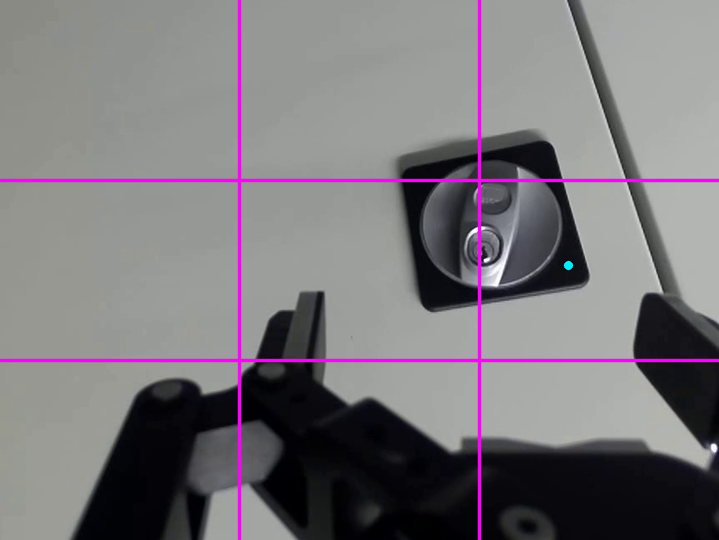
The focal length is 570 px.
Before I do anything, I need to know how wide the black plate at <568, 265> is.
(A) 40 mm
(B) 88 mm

B

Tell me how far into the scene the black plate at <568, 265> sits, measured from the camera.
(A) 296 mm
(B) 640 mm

A

